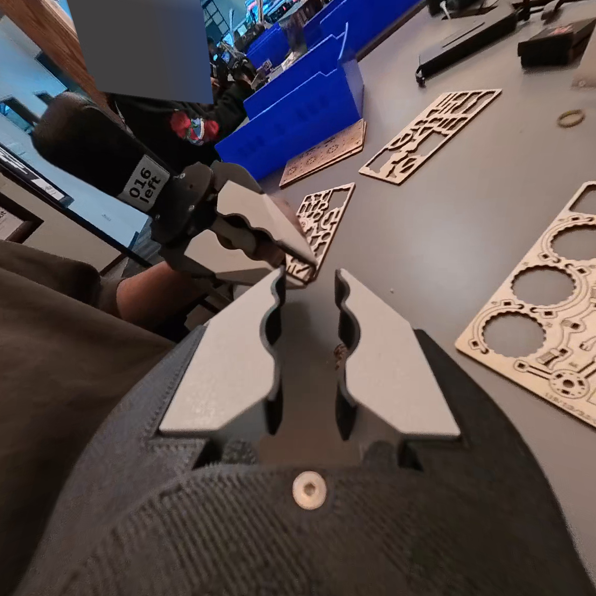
Q1. Distance between point (201, 435) and point (459, 285) please
Answer in cm. Format: JSON
A1. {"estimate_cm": 22.1}

Q2. Estimate depth: point (142, 244). Answer in cm. Format: JSON
A2. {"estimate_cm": 385.5}

Q3. How much is the distance from point (489, 197) to point (75, 338), in cm? Format: JSON
A3. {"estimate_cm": 40.3}

Q4. whether point (489, 197) is farther from the viewer than point (201, 435)
Format: JSON
A4. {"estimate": true}

Q5. How far back from the lens is point (75, 338), in cm? Format: JSON
A5. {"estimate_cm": 27.3}

Q6. Estimate how far from the lens point (290, 378) is. Answer in cm. Format: JSON
A6. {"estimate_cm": 26.6}

Q7. how far away is point (459, 285) from the camera in this shot
Answer in cm. Format: JSON
A7. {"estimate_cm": 22.0}

Q8. Estimate depth: point (477, 145). Answer in cm. Format: JSON
A8. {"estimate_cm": 29.5}

